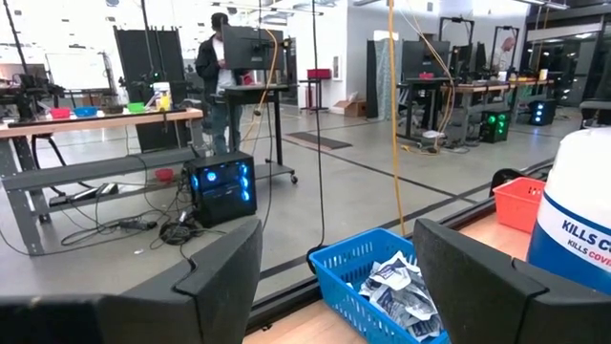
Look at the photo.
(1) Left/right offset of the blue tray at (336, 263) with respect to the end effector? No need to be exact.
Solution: Roughly 21 mm right.
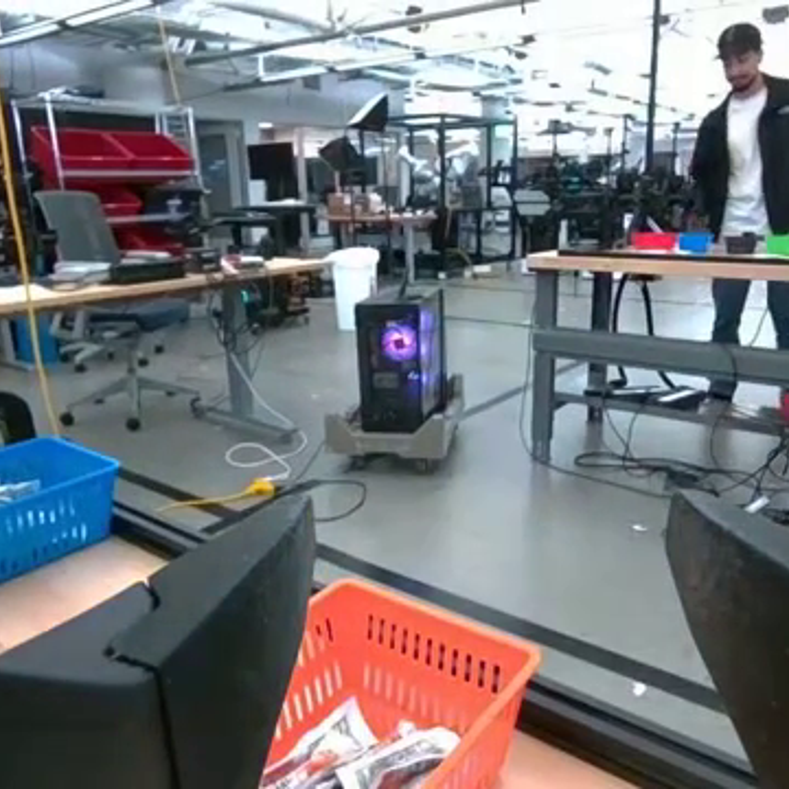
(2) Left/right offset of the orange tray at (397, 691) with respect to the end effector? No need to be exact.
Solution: Roughly 21 mm left.
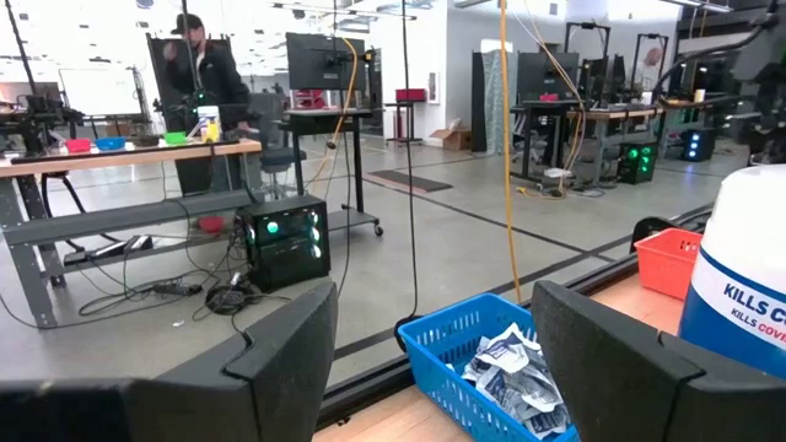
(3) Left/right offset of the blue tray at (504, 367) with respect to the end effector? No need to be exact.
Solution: Roughly 70 mm right.
